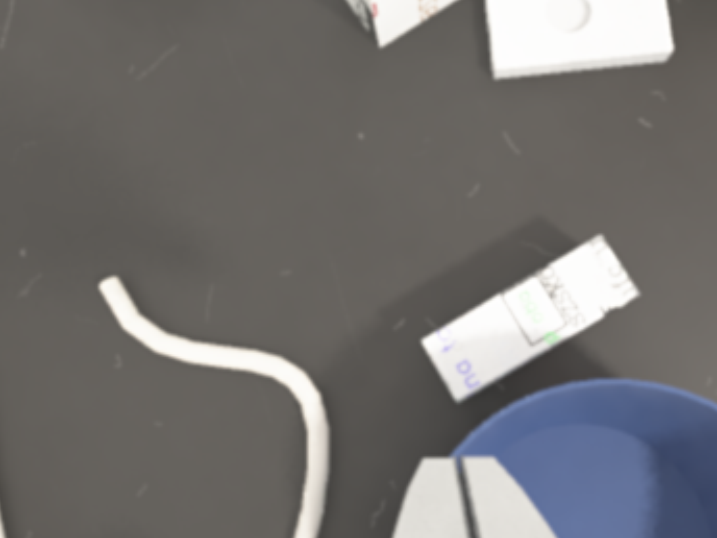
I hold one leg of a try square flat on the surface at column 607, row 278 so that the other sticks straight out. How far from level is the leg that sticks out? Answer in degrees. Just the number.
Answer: 90
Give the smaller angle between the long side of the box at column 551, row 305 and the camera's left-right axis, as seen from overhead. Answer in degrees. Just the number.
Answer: 30
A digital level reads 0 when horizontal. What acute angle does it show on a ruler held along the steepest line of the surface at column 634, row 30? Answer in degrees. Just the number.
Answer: 0
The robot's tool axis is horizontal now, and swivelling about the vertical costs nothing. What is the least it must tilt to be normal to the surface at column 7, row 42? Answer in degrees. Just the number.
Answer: 90
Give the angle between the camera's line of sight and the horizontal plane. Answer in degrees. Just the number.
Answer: 78
